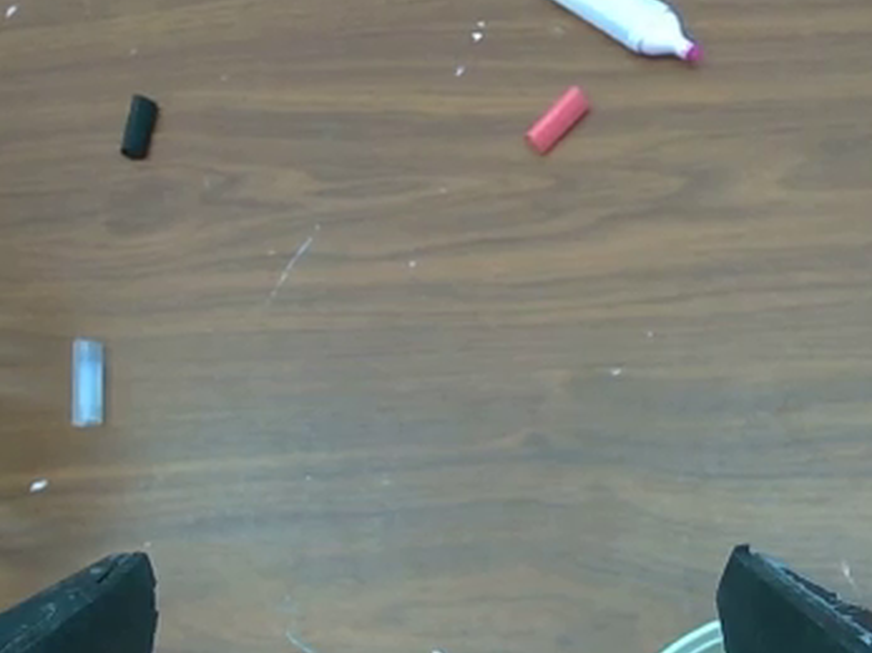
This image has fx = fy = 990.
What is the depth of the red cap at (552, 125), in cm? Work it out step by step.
True size ≈ 3.2 cm
Opposite edges: (532, 145), (584, 94)
Apparent size = sqrt((584 - 532)^2 + (145 - 94)^2) = 73 px
Distance = focal length * true size / apparent size = 990 * 3.2 / 73 = 43.4 cm
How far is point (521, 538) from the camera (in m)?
0.412
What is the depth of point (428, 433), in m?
0.432
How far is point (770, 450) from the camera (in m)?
0.395
